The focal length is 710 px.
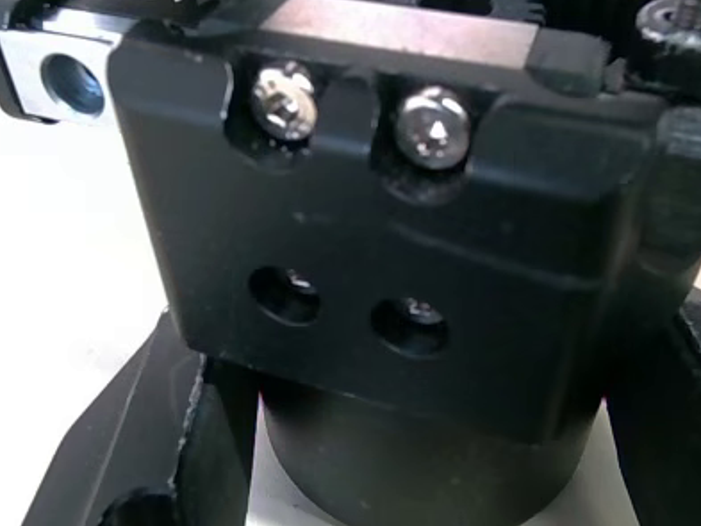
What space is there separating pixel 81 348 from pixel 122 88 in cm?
7.4

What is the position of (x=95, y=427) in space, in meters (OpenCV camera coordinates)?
(-0.023, 0.015, 0.065)

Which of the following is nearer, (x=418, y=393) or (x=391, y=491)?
(x=418, y=393)

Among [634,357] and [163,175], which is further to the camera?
[634,357]

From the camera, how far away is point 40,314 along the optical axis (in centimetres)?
12.0

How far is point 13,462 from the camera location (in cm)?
10.1

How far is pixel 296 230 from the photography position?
0.170ft

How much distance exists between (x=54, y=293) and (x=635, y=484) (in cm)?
9.7

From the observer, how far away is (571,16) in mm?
66

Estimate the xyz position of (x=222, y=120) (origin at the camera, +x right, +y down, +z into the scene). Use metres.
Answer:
(-0.009, -0.010, 0.049)

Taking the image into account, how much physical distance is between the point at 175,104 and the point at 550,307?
30 millimetres

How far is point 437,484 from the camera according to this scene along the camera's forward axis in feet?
0.248

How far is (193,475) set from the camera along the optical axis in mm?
62

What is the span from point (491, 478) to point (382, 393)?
0.024 metres

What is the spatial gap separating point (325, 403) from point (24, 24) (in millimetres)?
46

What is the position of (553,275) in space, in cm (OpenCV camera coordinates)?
(1.4, 0.1, 4.8)

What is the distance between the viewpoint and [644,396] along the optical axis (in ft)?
0.239

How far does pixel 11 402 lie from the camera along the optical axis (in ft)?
0.355

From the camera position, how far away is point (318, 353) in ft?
0.188

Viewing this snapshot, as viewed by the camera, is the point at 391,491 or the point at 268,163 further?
the point at 391,491
